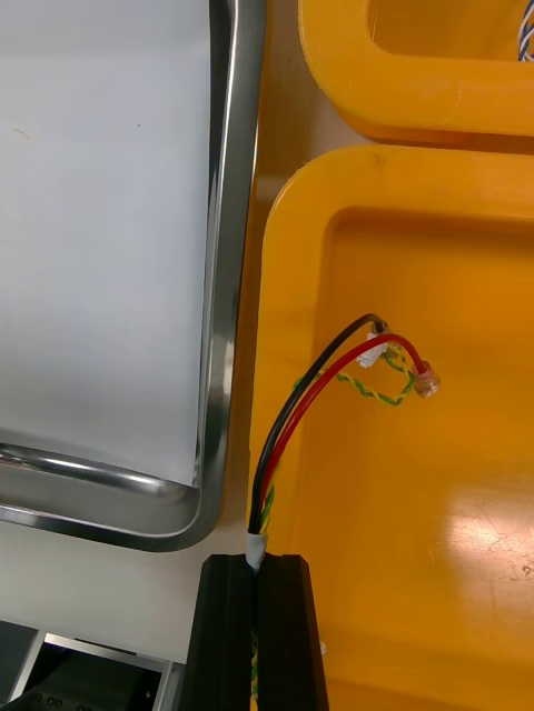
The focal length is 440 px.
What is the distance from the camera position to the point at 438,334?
18.8 cm

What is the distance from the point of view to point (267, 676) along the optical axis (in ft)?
0.24

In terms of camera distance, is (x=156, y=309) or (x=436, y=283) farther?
(x=156, y=309)

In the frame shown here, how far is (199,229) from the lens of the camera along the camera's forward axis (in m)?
0.19

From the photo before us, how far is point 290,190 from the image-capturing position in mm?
117

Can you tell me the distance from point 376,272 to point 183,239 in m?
0.08

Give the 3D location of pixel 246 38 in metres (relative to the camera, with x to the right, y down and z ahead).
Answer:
(-0.004, -0.101, 0.138)

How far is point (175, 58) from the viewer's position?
166 mm

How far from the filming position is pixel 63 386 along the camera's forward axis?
0.22 m

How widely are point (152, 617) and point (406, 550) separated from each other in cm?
16.5

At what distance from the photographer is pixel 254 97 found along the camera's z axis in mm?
143

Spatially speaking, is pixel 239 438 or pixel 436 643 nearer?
pixel 239 438

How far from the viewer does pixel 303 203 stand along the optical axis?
4.63 inches

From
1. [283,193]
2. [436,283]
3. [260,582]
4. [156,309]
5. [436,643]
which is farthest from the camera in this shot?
[436,643]

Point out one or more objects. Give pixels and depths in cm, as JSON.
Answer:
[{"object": "yellow bin", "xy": [283, 312], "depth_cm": 12.9}]

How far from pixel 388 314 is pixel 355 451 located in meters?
0.07

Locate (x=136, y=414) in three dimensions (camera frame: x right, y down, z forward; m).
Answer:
(-0.062, 0.030, 0.223)

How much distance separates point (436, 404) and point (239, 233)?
0.12m
